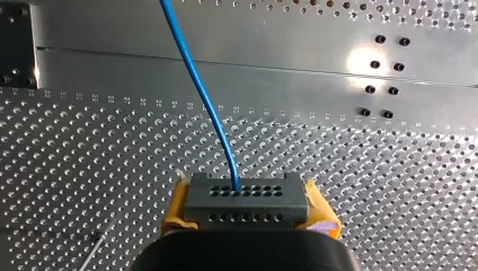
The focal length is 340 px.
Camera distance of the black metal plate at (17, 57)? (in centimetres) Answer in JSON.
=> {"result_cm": 41}
